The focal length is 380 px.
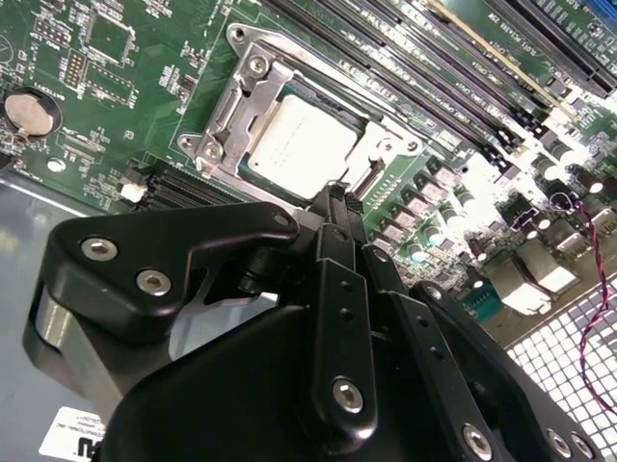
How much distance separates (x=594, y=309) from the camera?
192 mm

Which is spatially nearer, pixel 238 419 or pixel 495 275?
pixel 238 419

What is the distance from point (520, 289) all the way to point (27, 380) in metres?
0.23

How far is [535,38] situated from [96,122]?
194mm

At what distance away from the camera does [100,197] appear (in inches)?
8.01

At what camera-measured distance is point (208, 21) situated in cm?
15.4

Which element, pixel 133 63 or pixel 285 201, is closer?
pixel 133 63

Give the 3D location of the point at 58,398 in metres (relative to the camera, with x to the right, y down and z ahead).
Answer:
(-0.091, 0.063, 0.138)

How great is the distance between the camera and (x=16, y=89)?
166 mm

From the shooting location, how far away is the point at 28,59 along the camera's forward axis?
0.16 m

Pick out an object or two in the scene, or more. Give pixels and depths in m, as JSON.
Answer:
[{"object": "cpu cover", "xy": [231, 107], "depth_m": 0.168}]

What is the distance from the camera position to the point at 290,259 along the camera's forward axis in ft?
0.36

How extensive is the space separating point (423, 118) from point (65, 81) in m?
0.16

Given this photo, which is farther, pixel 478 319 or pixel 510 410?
pixel 478 319

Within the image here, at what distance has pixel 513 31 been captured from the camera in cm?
15.6

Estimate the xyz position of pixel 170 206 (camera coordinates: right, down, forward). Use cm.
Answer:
(-7.3, -1.2, 20.5)

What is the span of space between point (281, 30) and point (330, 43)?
21 mm

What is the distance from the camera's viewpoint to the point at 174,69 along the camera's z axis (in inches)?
6.51
